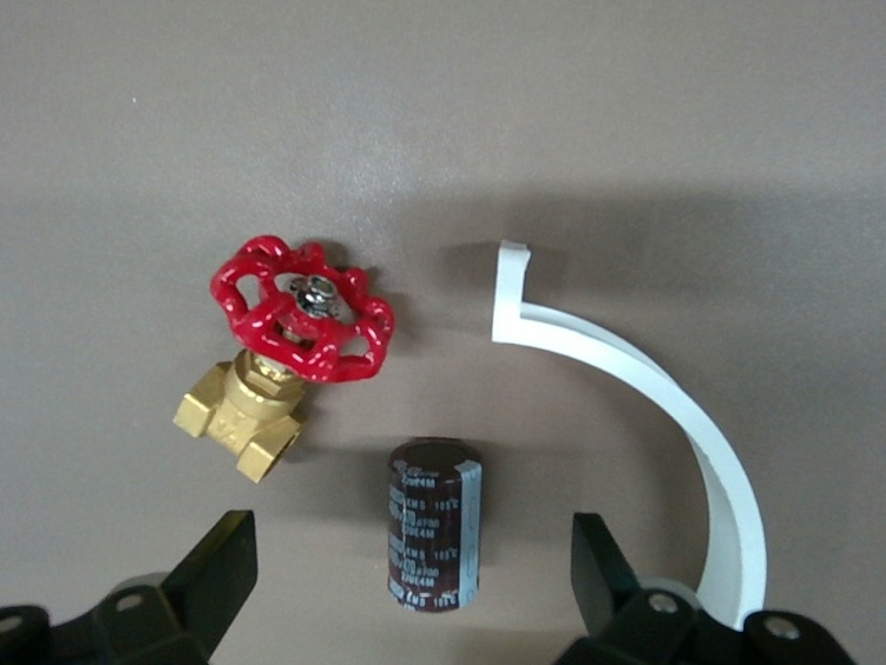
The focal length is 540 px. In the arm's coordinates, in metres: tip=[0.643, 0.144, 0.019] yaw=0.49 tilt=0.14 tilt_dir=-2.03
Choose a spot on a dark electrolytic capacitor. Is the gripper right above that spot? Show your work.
Dark electrolytic capacitor: at (435, 471)
Spot straight below the gripper: (413, 541)
Gap right in the image ≈ 0.008 m
Gap up in the image ≈ 0.024 m
Image right, in the arm's axes = (cos(yaw), sin(yaw)) = (cos(0.49), sin(0.49)) = (0.882, 0.471)
Image up, in the arm's axes = (-sin(yaw), cos(yaw)) = (-0.471, 0.882)
Move = gap right × image right + gap up × image up = 0.008 × (0.882, 0.471) + 0.024 × (-0.471, 0.882) = (-0.004, 0.025) m
New position = tip + move = (0.643, 0.144) + (-0.004, 0.025) = (0.639, 0.169) m
Distance to move = √((-0.004)² + 0.025²) = 0.025 m
Lined up (within 0.02 m)? 0.025 ≥ 0.02, so no
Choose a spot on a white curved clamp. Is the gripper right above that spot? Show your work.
White curved clamp: at (734, 578)
Spot straight below the gripper: (413, 541)
Gap right in the image ≈ 0.099 m
Gap up in the image ≈ -0.013 m
Image right, in the arm's axes = (cos(yaw), sin(yaw)) = (cos(0.49), sin(0.49)) = (0.882, 0.471)
Image up, in the arm's axes = (-sin(yaw), cos(yaw)) = (-0.471, 0.882)
Move = gap right × image right + gap up × image up = 0.099 × (0.882, 0.471) + (-0.013) × (-0.471, 0.882) = (0.093, 0.035) m
New position = tip + move = (0.643, 0.144) + (0.093, 0.035) = (0.736, 0.179) m
Distance to move = √(0.093² + 0.035²) = 0.099 m
Lined up (within 0.02 m)? 0.099 ≥ 0.02, so no
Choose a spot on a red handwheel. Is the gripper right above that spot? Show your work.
Red handwheel: at (314, 311)
Spot straight below the gripper: (413, 541)
Gap right in the image ≈ -0.023 m
Gap up in the image ≈ 0.072 m
Image right, in the arm's axes = (cos(yaw), sin(yaw)) = (cos(0.49), sin(0.49)) = (0.882, 0.471)
Image up, in the arm's axes = (-sin(yaw), cos(yaw)) = (-0.471, 0.882)
Move = gap right × image right + gap up × image up = -0.023 × (0.882, 0.471) + 0.072 × (-0.471, 0.882) = (-0.054, 0.053) m
New position = tip + move = (0.643, 0.144) + (-0.054, 0.053) = (0.589, 0.197) m
Distance to move = √((-0.054)² + 0.053²) = 0.076 m
Lined up (within 0.02 m)? 0.076 ≥ 0.02, so no
